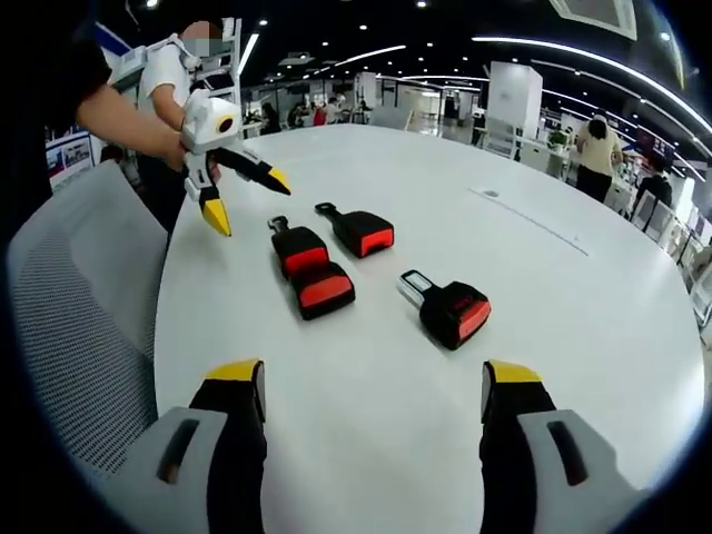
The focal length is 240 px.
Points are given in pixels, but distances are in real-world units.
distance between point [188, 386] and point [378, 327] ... 18cm
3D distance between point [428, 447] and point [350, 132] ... 129cm
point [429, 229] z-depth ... 33cm
